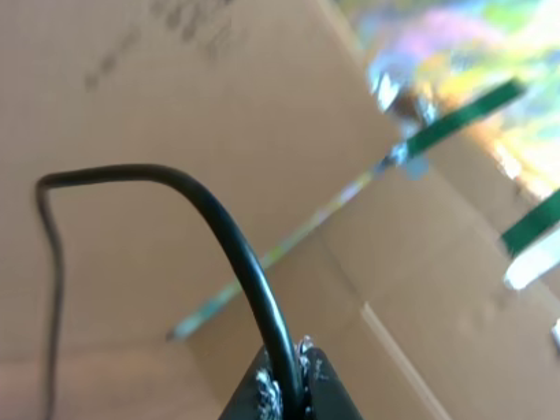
Depth estimate for point (154, 346), please. Measure in m. No need to be exact. 1.07m
What is the direct line distance between point (185, 385) and point (229, 290), in m? No need to be exact. 0.24m
Camera-to-point (233, 367) range, in m? No need to be exact. 1.11m
Point (355, 390) or point (273, 89), farther from camera? Point (355, 390)
